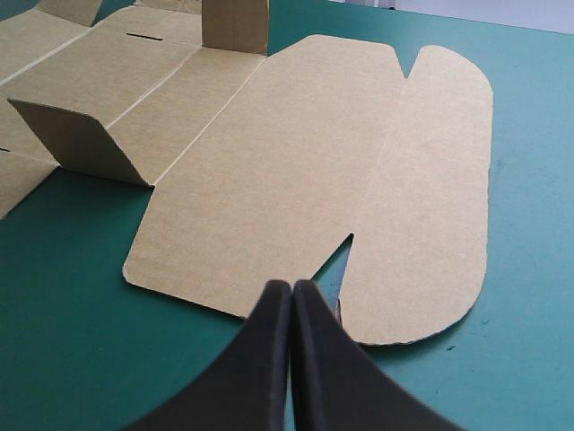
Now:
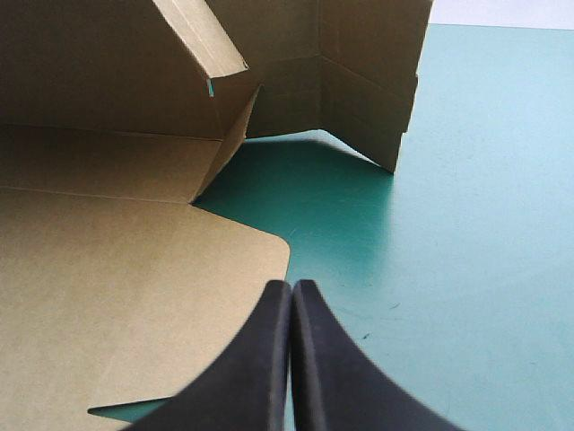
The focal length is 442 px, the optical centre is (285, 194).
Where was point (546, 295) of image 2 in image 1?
out of view
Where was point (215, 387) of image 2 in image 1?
on the gripper
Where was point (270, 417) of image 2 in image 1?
on the gripper
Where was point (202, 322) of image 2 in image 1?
hidden
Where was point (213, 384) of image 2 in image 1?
on the gripper
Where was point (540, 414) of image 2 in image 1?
out of view
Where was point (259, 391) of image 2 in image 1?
on the gripper
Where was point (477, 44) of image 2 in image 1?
out of view
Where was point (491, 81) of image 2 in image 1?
out of view
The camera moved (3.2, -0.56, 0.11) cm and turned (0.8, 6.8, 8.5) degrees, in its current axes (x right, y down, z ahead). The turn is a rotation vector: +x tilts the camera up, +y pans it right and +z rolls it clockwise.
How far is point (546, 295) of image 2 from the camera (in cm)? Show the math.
In image 1: out of view, so can't triangulate
Depth ≈ 31.4 cm
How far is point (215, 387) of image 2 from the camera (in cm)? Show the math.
In image 1: it moves with the camera, so can't triangulate
Depth ≈ 7.0 cm
